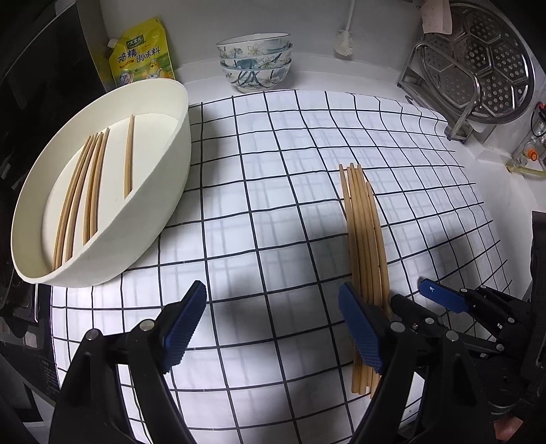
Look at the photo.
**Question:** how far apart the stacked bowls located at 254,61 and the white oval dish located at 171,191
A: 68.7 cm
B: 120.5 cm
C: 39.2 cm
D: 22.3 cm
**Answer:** D

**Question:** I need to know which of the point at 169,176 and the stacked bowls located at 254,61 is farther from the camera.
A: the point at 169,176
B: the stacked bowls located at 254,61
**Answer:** B

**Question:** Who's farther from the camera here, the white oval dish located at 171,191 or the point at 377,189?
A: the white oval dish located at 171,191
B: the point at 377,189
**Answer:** B

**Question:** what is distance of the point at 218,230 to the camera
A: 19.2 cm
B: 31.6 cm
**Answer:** A

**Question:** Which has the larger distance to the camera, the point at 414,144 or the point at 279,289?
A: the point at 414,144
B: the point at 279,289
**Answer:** A

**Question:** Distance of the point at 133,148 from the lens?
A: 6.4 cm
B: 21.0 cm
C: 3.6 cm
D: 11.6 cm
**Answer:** B

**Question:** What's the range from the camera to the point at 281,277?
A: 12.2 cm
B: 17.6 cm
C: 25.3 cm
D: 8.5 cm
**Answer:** B

